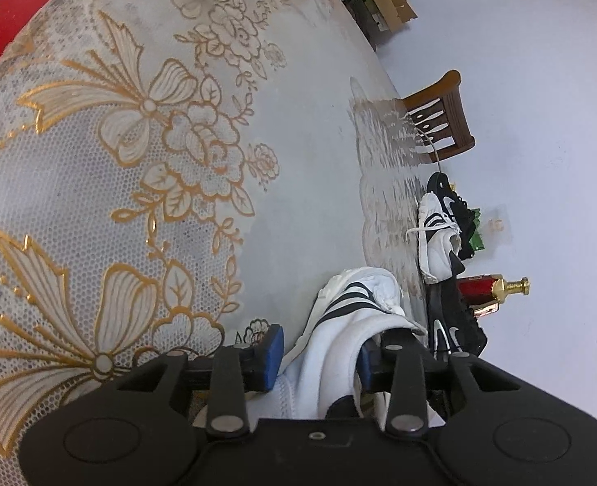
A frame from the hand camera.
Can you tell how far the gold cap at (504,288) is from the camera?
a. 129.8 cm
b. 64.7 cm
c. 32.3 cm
b
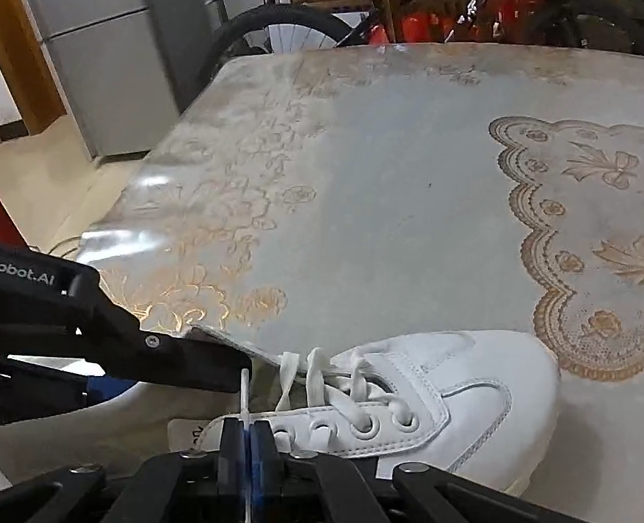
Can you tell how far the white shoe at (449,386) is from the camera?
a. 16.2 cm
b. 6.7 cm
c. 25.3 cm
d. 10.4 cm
a
